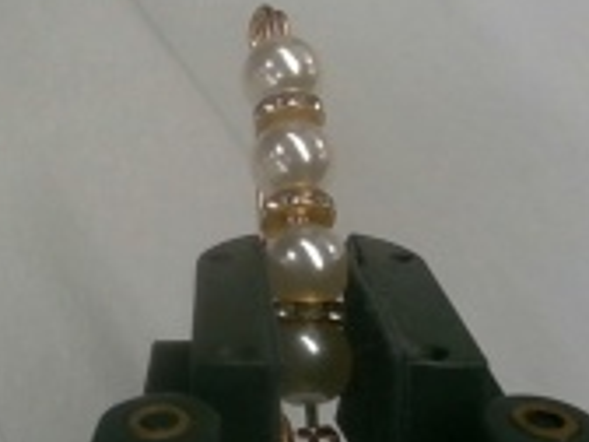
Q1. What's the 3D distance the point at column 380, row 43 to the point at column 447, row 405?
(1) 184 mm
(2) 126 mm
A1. 1

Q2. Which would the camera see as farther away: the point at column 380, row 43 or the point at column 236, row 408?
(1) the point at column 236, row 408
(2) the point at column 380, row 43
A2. 2

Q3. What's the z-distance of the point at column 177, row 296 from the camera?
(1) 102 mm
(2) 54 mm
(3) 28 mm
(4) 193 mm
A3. 4

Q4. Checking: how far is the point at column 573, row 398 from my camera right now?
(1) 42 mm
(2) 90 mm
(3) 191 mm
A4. 3

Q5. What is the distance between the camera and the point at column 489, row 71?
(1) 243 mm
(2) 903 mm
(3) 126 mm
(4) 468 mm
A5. 1

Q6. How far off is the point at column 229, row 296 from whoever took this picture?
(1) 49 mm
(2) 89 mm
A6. 2

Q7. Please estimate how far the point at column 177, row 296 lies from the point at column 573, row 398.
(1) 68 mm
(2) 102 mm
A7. 2

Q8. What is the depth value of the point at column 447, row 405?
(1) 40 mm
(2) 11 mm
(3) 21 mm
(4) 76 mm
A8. 4

